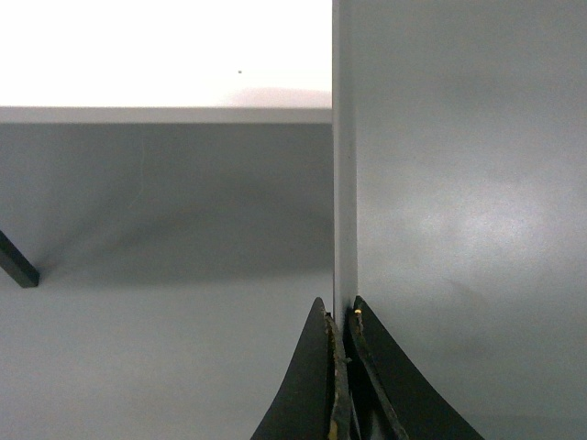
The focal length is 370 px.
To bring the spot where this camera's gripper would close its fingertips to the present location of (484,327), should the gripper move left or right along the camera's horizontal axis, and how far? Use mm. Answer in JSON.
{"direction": "right", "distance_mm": 43}

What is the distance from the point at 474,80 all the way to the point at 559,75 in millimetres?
31

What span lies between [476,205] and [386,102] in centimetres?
4.4

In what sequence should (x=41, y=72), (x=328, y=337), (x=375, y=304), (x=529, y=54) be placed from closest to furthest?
(x=328, y=337) → (x=375, y=304) → (x=529, y=54) → (x=41, y=72)

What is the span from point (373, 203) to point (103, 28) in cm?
27.6

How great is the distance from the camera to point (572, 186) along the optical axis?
0.399 feet

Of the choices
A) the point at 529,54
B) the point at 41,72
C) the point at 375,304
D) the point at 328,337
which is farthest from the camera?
the point at 41,72

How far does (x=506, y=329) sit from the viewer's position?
107mm

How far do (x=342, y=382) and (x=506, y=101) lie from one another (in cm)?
11.0

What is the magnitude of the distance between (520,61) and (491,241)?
66 millimetres

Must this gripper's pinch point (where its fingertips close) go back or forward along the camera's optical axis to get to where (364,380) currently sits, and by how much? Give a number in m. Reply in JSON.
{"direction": "back", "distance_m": 0.024}

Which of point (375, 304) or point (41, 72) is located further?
point (41, 72)

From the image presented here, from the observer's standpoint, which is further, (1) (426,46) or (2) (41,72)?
(2) (41,72)

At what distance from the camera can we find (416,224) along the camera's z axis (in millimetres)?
114

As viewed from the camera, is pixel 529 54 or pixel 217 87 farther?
pixel 217 87

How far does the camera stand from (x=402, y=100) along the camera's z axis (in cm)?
12.3

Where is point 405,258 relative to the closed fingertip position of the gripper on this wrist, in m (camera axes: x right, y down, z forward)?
(0.022, -0.013, 0.011)

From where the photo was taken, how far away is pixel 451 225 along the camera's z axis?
0.376ft

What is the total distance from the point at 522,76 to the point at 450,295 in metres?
0.082

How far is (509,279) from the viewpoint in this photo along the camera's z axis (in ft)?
0.367

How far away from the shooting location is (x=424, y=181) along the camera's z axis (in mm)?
117

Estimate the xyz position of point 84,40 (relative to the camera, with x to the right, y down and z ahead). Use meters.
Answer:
(-0.164, -0.140, 0.277)

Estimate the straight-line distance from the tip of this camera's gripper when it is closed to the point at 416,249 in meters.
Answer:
0.032

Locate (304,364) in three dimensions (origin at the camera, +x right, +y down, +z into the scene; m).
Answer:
(0.000, 0.027, 0.073)

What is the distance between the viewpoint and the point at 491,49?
0.129m

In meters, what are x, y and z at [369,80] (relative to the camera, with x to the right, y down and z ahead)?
(0.022, -0.049, 0.123)

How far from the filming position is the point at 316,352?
7.6cm
